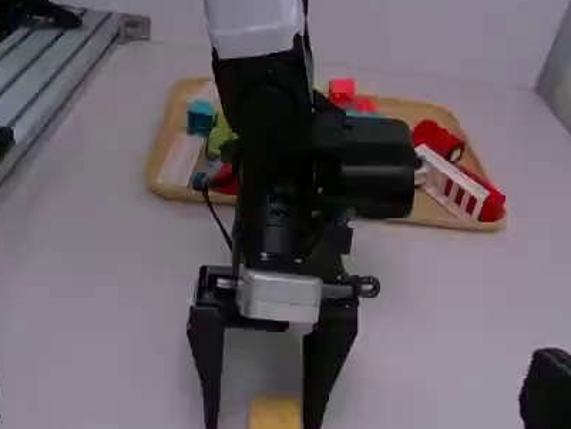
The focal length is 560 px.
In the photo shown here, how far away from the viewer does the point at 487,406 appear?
0.418 m

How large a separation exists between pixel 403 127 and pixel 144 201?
27.3 centimetres

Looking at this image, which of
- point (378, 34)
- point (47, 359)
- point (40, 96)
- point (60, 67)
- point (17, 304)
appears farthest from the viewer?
point (378, 34)

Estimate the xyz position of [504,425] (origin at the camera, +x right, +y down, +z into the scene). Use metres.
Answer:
(0.154, 0.147, 0.408)

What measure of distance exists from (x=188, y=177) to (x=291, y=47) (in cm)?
27.2

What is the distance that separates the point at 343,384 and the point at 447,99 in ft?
1.816

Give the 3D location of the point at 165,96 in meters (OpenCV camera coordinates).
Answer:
(-0.158, -0.156, 0.725)

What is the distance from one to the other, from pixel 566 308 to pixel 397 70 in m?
0.503

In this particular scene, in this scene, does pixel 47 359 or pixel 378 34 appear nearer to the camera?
pixel 47 359

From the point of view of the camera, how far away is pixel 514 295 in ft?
1.692

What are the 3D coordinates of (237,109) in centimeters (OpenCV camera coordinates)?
(-3.0, -6.5, 34.3)

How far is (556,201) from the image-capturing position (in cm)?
65.4

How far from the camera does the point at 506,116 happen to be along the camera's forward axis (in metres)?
0.819

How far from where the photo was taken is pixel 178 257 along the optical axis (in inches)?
19.30

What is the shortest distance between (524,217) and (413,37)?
378mm

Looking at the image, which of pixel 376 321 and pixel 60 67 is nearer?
pixel 376 321

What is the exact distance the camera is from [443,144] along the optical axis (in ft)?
2.174

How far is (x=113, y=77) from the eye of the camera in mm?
745

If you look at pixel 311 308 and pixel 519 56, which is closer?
pixel 311 308

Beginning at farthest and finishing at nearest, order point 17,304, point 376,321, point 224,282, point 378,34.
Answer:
point 378,34 → point 376,321 → point 17,304 → point 224,282

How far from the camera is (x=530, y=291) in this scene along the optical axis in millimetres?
524

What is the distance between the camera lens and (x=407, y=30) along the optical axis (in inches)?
33.81

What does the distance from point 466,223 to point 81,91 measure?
0.486 meters
